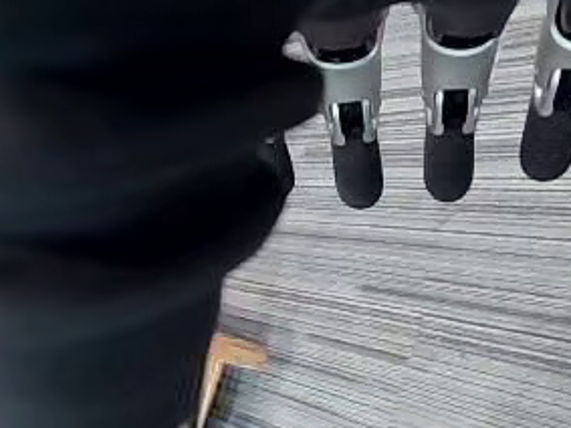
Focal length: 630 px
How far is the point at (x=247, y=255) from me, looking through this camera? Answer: 0.067 meters
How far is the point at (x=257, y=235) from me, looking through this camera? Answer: 0.068 meters
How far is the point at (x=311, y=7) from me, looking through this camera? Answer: 0.065 meters
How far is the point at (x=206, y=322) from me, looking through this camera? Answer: 0.069 meters
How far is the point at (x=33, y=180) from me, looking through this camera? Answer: 0.052 meters
